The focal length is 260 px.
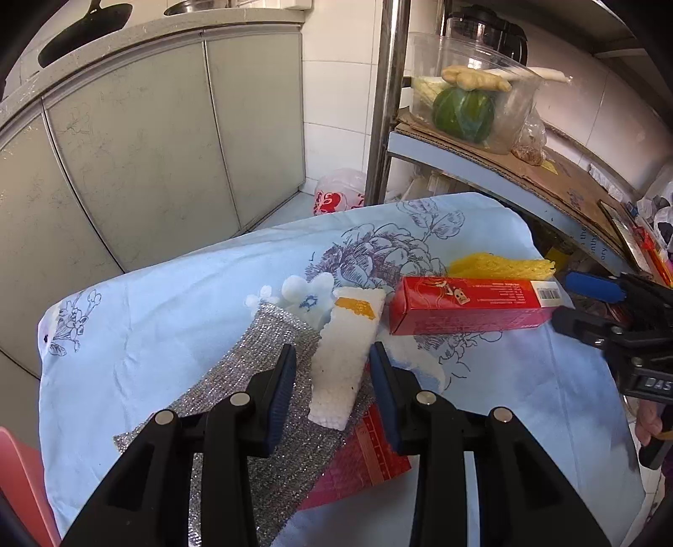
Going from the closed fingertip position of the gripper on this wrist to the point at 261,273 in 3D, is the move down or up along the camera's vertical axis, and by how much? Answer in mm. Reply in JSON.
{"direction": "up", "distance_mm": 44}

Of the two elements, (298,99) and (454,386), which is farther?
(298,99)

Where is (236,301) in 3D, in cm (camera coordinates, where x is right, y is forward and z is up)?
(-6.9, 17.3, -1.0)

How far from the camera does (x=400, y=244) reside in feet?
0.663

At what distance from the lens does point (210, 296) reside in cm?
17.2

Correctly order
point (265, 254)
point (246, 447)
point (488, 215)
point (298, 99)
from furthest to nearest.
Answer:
point (298, 99) → point (488, 215) → point (265, 254) → point (246, 447)

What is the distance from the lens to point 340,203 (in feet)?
2.463

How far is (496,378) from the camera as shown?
0.484ft

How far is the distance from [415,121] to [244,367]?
402 mm

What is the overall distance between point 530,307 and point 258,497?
0.184 m

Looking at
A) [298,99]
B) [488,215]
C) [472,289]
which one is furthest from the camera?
[298,99]

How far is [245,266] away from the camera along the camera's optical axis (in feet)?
0.603

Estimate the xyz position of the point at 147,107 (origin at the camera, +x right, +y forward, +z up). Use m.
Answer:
(-0.396, 0.338, 0.378)

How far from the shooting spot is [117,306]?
157mm

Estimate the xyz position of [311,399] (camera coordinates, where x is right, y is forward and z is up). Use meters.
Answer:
(-0.011, 0.112, -0.052)

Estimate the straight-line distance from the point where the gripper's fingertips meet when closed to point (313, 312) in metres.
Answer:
0.050

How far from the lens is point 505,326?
162 mm

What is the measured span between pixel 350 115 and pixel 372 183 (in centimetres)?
49.0

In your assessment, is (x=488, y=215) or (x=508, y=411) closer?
(x=508, y=411)

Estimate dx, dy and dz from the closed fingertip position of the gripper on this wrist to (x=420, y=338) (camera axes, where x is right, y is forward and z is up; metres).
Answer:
(0.058, 0.036, 0.000)

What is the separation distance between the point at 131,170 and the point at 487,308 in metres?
0.645

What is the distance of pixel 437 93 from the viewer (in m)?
0.286

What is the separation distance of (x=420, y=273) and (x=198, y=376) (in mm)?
179

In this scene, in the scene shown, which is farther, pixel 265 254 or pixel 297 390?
pixel 265 254

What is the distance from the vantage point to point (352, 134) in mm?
779

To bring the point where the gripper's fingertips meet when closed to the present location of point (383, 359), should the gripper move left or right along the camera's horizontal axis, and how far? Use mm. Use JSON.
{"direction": "right", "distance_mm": 20}

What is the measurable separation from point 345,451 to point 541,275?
176 millimetres
